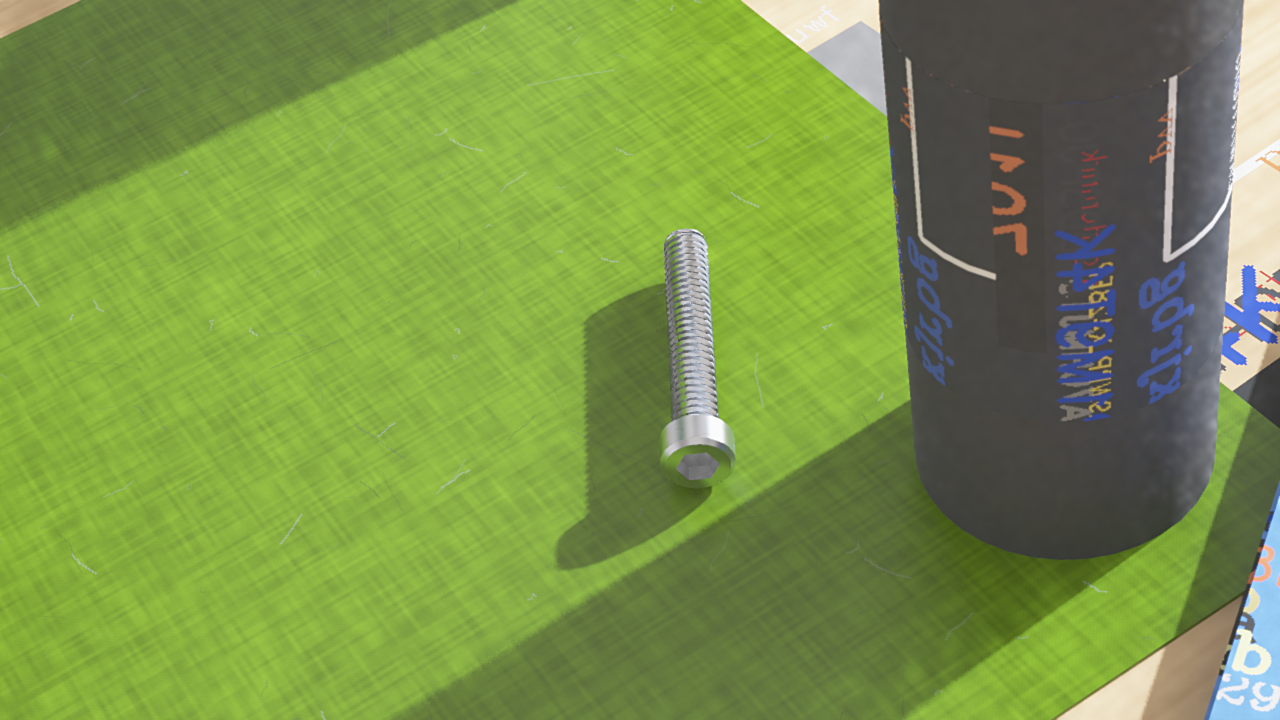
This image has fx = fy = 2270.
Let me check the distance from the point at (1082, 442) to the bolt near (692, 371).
3.6 in
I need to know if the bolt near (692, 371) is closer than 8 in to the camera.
No
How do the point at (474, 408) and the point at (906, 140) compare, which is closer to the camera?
The point at (906, 140)
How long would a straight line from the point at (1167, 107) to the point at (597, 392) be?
6.4 in
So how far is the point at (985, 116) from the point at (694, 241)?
5.6 in
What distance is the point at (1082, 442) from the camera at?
16.3 in
